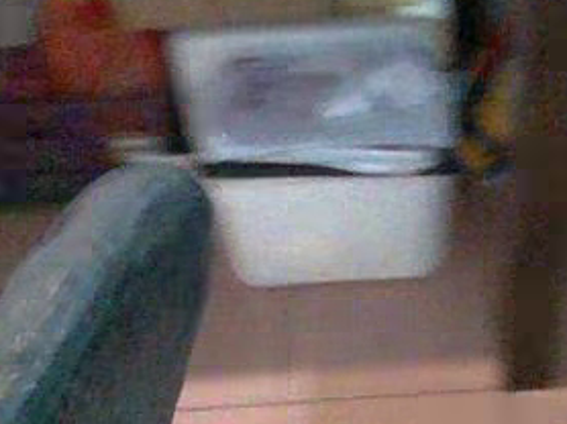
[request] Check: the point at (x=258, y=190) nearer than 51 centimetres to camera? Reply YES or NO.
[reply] NO.
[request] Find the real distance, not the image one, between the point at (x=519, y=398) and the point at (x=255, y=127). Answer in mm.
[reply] 460 millimetres.
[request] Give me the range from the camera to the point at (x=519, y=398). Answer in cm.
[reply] 98.1 centimetres.
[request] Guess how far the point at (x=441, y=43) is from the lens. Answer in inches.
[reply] 44.6 inches.
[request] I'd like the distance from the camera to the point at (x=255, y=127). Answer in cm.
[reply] 102.3 centimetres.
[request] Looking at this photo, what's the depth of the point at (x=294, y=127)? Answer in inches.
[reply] 39.9 inches.
